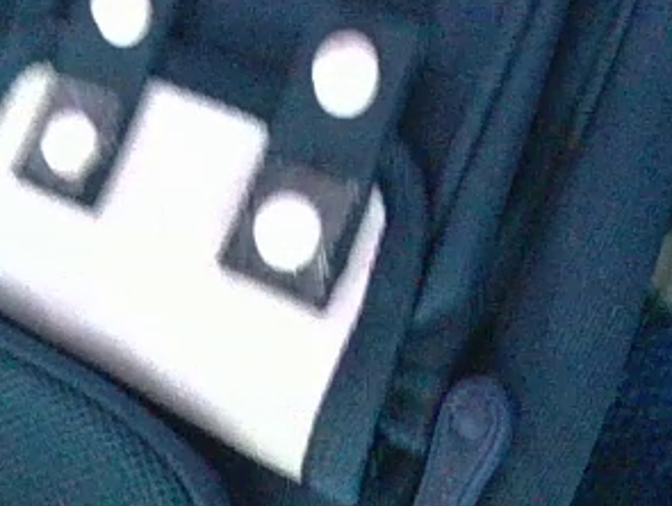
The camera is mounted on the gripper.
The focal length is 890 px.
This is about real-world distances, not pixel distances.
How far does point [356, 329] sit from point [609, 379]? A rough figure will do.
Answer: 5 centimetres.
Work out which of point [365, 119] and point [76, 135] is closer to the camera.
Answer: Point [365, 119].
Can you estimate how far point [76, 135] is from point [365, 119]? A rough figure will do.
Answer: 7 centimetres.
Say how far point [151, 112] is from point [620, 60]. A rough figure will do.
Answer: 10 centimetres.
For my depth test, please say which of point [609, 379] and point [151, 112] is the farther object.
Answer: Point [151, 112].
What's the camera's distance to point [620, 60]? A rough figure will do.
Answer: 16 centimetres.
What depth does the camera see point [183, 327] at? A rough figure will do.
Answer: 18 centimetres.
